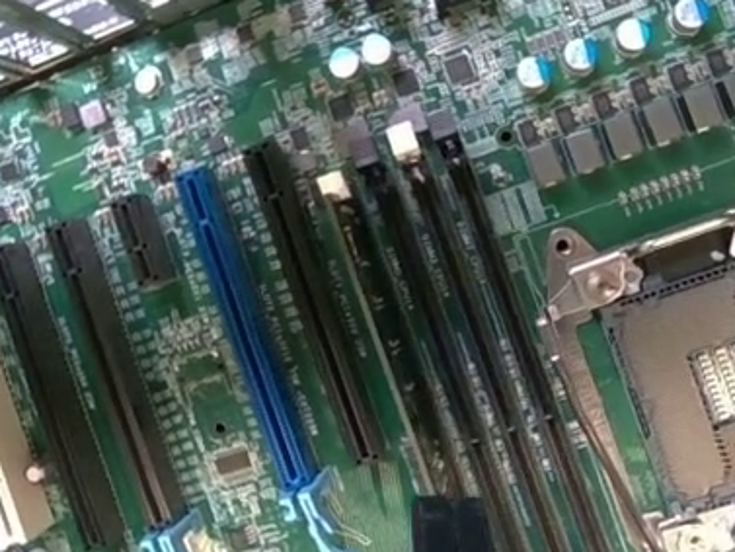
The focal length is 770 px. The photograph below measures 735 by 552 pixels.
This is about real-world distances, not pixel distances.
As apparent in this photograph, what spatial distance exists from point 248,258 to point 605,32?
115mm

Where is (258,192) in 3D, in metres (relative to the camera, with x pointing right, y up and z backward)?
(-0.029, 0.023, -0.206)

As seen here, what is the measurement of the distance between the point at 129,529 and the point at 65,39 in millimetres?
140

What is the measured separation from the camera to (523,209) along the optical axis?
0.204 m

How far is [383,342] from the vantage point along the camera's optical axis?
0.198 m

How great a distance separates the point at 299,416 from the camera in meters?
0.218

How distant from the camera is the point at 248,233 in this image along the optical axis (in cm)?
21.7

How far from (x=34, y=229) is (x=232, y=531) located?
105 mm

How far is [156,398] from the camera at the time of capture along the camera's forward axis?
22.5 cm

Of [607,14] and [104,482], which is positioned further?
[104,482]

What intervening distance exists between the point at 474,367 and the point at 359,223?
0.049m

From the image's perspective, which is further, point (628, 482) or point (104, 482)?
point (104, 482)

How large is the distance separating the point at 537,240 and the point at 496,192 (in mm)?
17

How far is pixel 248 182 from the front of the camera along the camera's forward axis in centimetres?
21.6

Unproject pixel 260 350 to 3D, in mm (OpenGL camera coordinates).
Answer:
(-28, -20, -207)

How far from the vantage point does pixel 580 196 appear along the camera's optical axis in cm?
20.1

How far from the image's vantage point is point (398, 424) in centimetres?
21.3

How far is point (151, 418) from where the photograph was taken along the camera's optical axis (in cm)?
22.4

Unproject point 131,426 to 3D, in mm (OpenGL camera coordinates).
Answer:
(-65, -41, -215)

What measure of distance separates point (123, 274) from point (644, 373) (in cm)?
14.7
